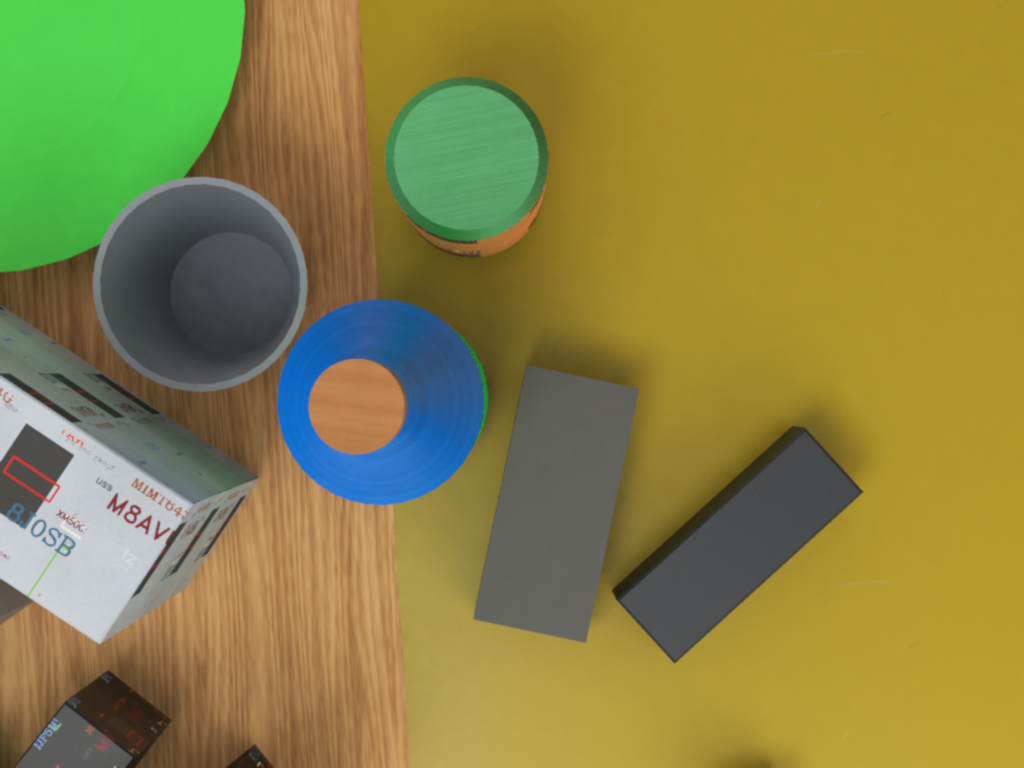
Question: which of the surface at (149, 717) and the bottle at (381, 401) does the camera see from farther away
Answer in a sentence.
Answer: The surface at (149, 717), it's more distant.

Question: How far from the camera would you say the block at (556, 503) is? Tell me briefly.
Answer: Estimated at 0.902 m.

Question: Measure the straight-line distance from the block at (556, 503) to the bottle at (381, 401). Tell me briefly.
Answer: ~0.273 m

